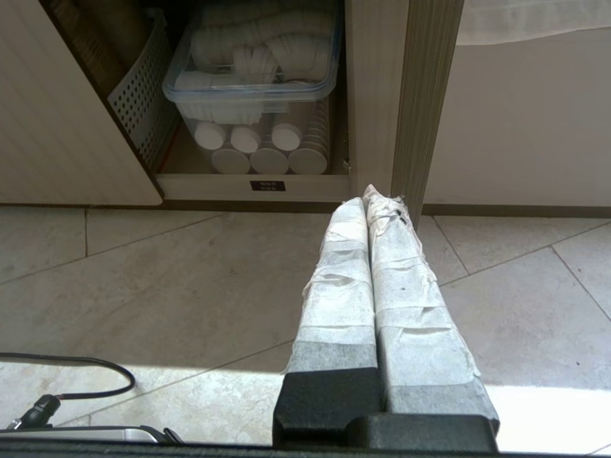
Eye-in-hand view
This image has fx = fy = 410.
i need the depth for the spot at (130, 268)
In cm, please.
87.8 cm

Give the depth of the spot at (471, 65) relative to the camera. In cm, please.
58.4 cm

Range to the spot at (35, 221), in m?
0.979 m

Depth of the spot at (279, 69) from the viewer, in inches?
30.4 in

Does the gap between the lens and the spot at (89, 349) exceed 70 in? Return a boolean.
False

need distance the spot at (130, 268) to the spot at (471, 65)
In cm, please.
74.7 cm

